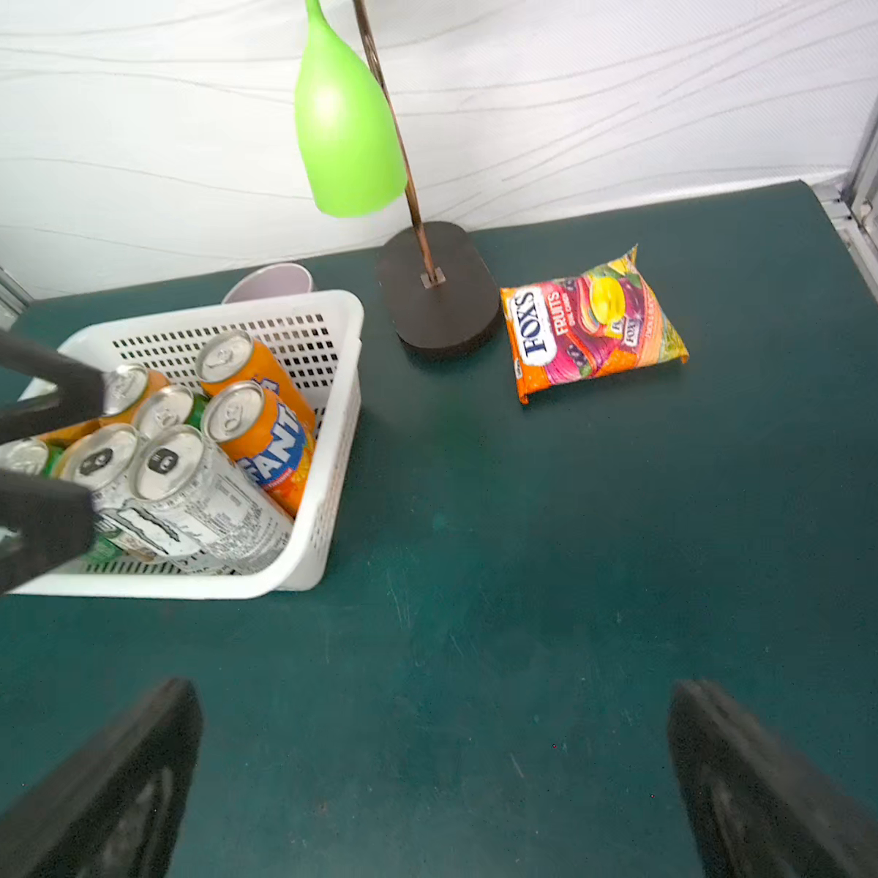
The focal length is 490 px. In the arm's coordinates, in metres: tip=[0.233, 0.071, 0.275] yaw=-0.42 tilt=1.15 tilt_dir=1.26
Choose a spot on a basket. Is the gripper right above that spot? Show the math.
Basket: pixel (342, 426)
Going straight down, the gripper lands at: (527, 805)
Offset right in the image ~ -0.104 m
Offset up in the image ~ 0.212 m
Image right, in the arm's axes = (cos(yaw), sin(yaw)) = (cos(-0.42), sin(-0.42)) = (0.913, -0.408)
Image up, in the arm's axes = (-sin(yaw), cos(yaw)) = (0.408, 0.913)
Move = offset right * image right + offset up * image up = -0.104 * (0.913, -0.408) + 0.212 * (0.408, 0.913) = (-0.008, 0.236) m
New position = tip + move = (0.233, 0.071) + (-0.008, 0.236) = (0.225, 0.307) m
Length of the move = sqrt((-0.008)**2 + 0.236**2) = 0.236 m
Lined up (within 0.02 m)? 0.236 >= 0.02, so no
